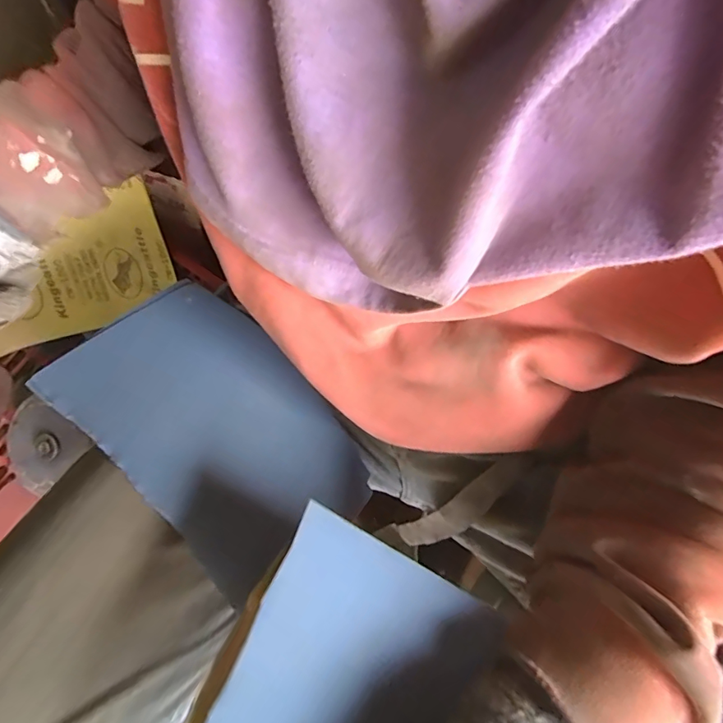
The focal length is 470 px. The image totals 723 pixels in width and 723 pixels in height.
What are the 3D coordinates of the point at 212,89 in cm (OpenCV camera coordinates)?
(-5.5, -10.1, 17.4)

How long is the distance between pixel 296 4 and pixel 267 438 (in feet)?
0.797

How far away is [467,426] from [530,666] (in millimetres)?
126

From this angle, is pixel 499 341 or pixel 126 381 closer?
pixel 499 341

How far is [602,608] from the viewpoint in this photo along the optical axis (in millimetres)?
215

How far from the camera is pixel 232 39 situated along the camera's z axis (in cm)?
16.1

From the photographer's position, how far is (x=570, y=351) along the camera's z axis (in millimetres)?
274

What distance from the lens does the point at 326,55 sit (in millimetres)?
152

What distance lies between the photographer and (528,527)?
32.3 cm

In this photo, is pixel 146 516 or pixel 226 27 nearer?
pixel 226 27

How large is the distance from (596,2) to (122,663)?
0.315 meters

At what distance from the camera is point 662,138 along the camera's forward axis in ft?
0.422

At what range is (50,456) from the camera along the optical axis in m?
0.524

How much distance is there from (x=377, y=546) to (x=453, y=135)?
0.185 meters

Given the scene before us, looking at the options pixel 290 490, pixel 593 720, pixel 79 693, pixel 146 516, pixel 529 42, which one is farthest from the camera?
pixel 290 490

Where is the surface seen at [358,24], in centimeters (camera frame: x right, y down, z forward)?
(-0.1, -10.7, 14.9)

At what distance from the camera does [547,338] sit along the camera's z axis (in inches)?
10.73

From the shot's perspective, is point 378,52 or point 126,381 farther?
point 126,381

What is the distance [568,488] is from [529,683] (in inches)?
5.14

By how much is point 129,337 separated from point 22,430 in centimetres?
30.6

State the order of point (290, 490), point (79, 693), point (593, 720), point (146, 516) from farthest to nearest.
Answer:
point (290, 490), point (146, 516), point (79, 693), point (593, 720)

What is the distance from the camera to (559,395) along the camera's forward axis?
0.294 m

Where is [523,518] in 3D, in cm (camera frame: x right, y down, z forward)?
(11.3, 10.9, 32.7)
